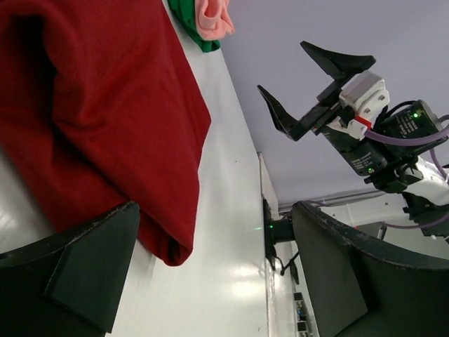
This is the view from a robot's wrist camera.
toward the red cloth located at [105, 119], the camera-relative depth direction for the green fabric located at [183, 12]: closer
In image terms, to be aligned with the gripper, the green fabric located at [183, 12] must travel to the right.
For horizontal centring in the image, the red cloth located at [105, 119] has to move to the right.
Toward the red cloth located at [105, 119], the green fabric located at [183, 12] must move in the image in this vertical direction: down.
